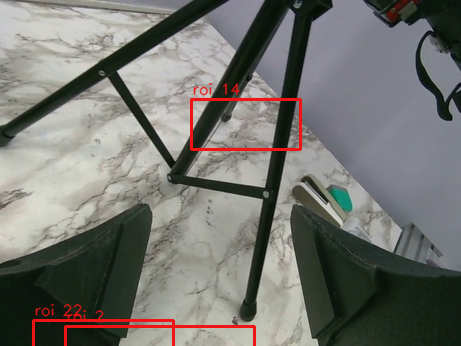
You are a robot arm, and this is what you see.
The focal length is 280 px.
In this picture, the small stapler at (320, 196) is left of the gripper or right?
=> Right.
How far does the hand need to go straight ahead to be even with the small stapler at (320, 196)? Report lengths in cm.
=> 20.8 cm.
